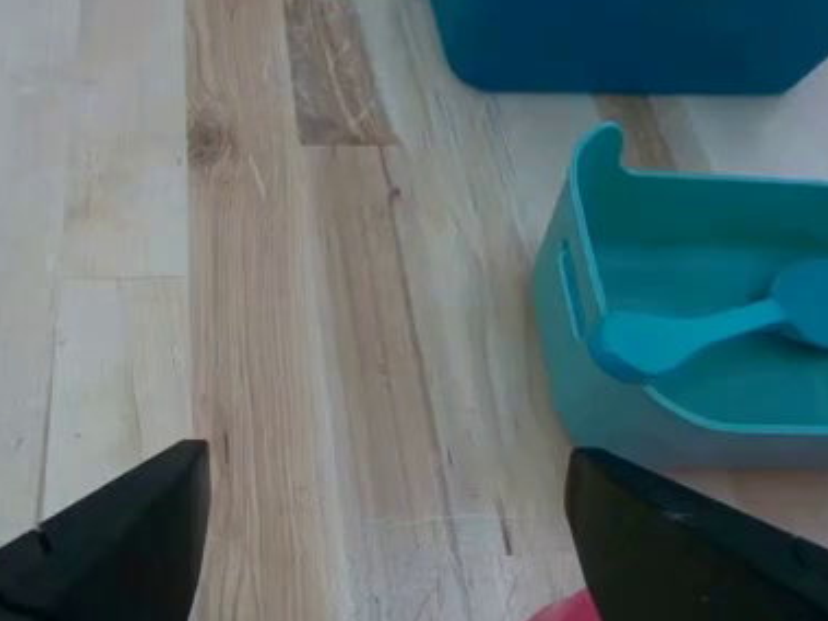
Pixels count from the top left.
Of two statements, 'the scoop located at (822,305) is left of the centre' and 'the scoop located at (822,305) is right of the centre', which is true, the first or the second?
The second.
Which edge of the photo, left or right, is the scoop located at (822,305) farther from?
Left.
